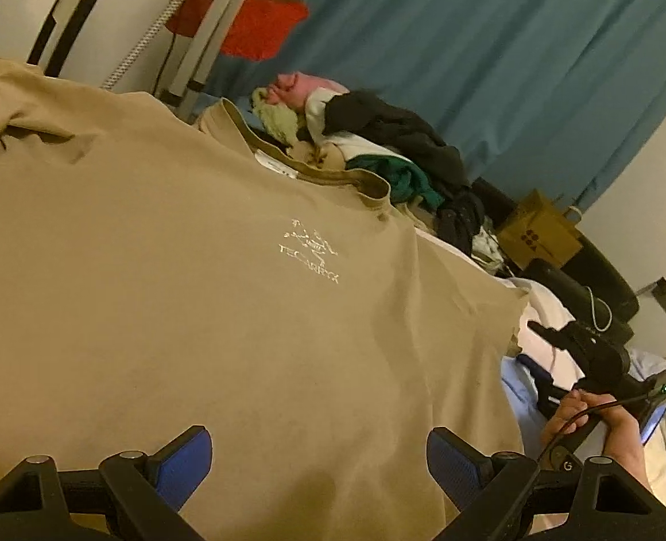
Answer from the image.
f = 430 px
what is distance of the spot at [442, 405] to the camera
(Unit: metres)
0.323 m
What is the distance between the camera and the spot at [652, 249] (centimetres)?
142.0 cm
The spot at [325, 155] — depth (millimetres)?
1080 mm
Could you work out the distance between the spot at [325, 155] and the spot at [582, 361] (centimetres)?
84.5 cm
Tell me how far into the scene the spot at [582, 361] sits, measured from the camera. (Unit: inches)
14.8 in
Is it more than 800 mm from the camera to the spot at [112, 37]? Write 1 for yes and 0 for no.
1
